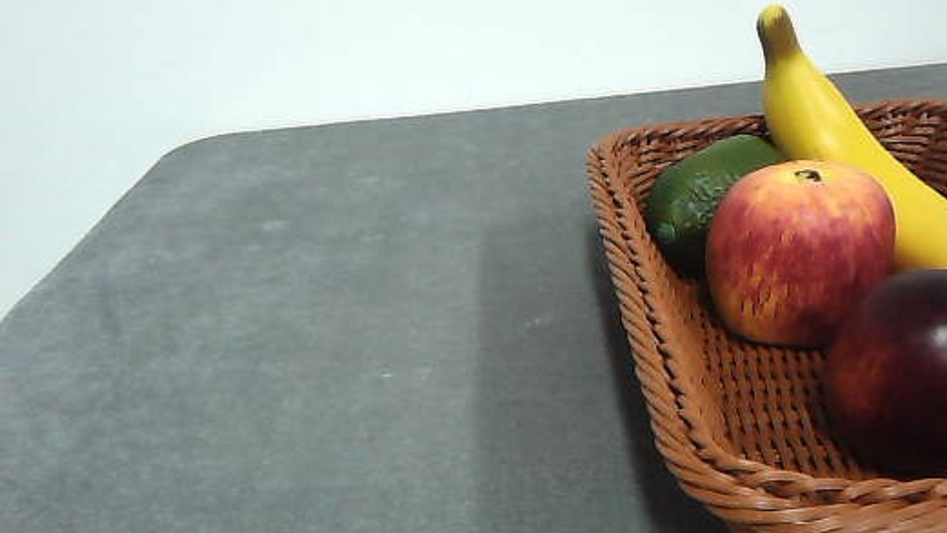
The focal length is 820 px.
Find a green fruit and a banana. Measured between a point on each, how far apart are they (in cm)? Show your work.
Green fruit: pixel (706, 193), depth: about 36.9 cm
Banana: pixel (846, 139), depth: about 37.3 cm
Offset across the image: about 6.8 cm
Depth offset = 37.3 - 36.9 = 0.4 cm
Straight-line distance = sqrt(offset across the image^2 + depth offset^2) = sqrt(6.8^2 + 0.4^2) = 6.8 cm
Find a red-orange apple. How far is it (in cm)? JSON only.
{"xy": [798, 251], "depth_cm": 30.7}
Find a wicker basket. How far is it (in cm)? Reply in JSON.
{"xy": [709, 426], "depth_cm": 24.0}
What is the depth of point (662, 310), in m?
0.284
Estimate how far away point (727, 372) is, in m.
0.330
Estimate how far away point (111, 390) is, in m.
0.392
